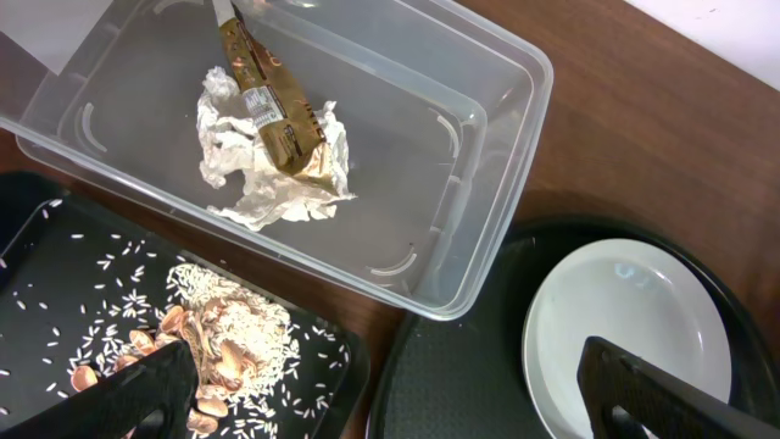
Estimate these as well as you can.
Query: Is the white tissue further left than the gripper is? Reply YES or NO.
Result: YES
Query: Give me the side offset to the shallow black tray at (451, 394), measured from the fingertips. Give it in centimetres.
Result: right 4.7 cm
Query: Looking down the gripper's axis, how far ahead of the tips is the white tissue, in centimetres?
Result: 17.2 cm
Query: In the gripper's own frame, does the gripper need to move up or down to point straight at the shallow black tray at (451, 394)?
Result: down
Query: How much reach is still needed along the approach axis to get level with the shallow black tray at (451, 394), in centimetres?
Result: 14.6 cm
